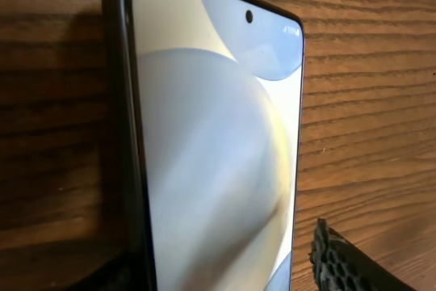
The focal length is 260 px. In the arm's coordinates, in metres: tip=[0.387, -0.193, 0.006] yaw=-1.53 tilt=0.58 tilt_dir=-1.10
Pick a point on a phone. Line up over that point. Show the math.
Phone: pixel (213, 162)
Where the gripper would land: (241, 237)
Offset right in the picture: about -0.012 m
Offset up in the picture: about 0.032 m
Picture right, in the arm's axes = (cos(yaw), sin(yaw)) = (cos(-1.53), sin(-1.53)) = (0.041, -0.999)
Picture up, in the arm's axes = (-sin(yaw), cos(yaw)) = (0.999, 0.041)
Move = offset right * picture right + offset up * picture up = -0.012 * (0.041, -0.999) + 0.032 * (0.999, 0.041) = (0.031, 0.013) m
Goal = tip + move = (0.387, -0.193) + (0.031, 0.013) = (0.418, -0.180) m
Distance to move = sqrt(0.031^2 + 0.013^2) = 0.034 m
Already lined up (within 0.02 m)? 0.034 >= 0.02, so no
